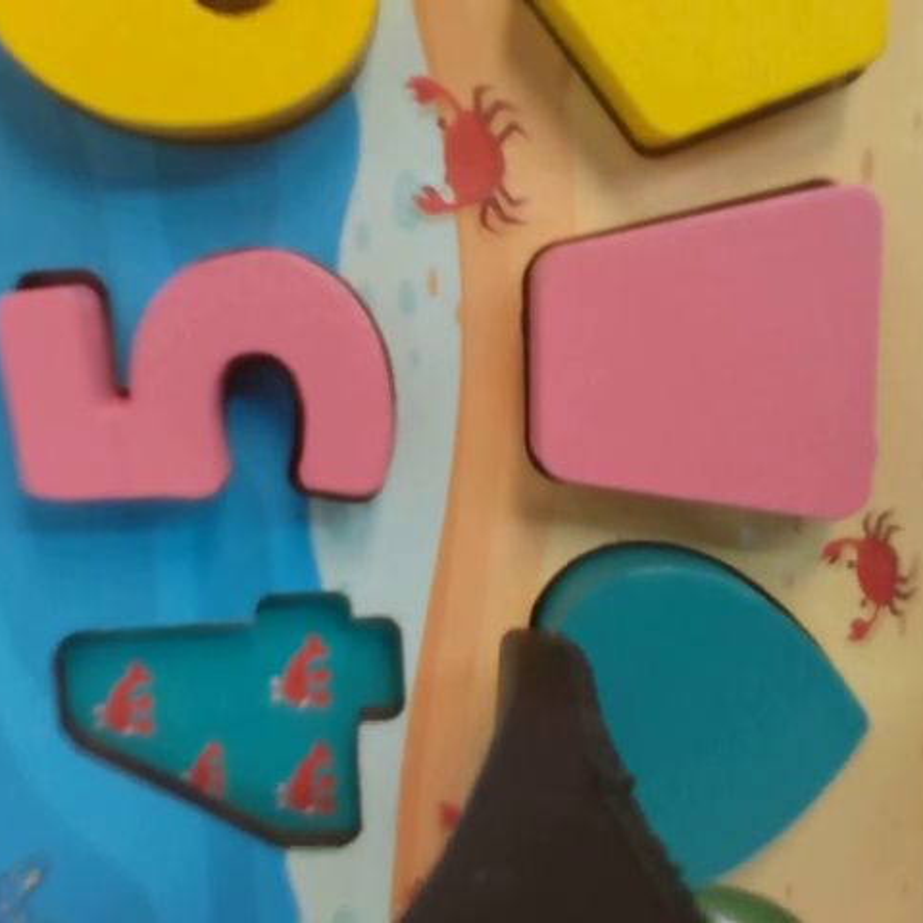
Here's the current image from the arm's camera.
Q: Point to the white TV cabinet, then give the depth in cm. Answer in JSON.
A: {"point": null, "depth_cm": null}
